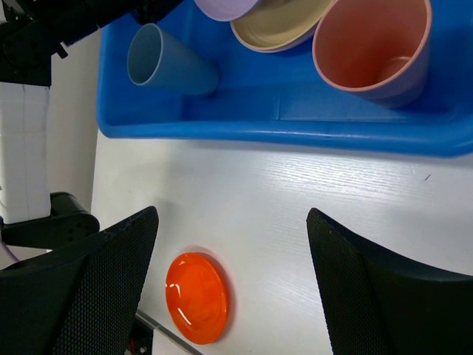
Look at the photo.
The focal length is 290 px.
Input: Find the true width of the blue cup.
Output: 0.07 metres
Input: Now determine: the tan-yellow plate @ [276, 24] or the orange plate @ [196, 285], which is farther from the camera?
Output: The orange plate
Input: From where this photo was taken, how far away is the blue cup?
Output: 0.39 metres
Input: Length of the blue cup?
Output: 0.13 metres
